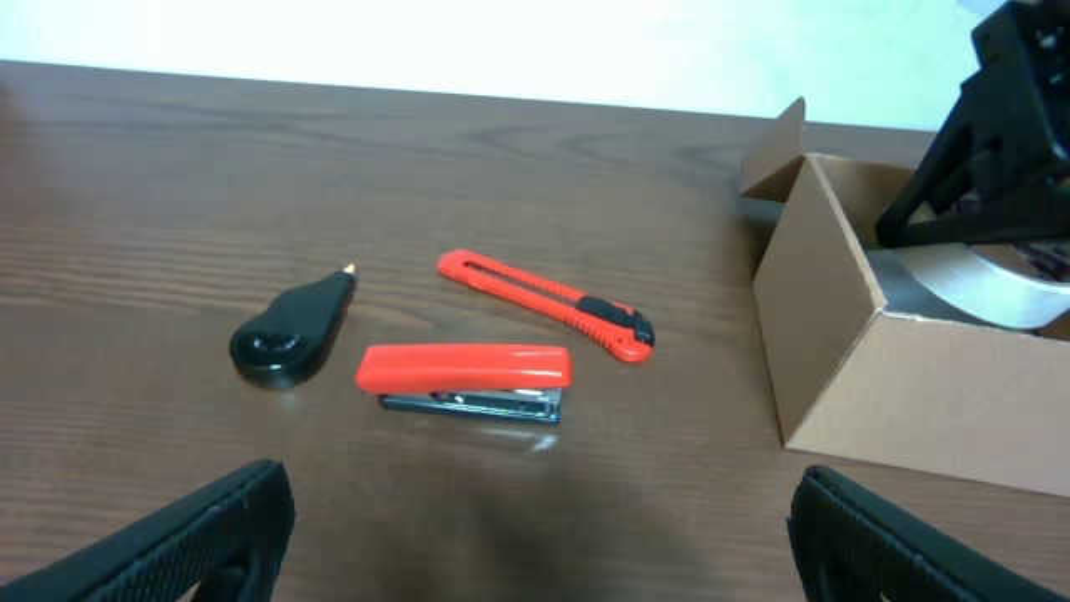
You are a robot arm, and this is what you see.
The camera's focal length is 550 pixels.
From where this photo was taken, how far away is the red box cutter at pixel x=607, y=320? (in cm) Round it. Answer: Roughly 32 cm.
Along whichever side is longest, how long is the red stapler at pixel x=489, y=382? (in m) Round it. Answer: Somewhere around 0.10 m.
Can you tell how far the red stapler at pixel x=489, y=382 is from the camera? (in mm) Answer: I'd say 255 mm.
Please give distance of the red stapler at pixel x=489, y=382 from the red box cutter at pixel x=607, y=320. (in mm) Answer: Around 95 mm, point to point.
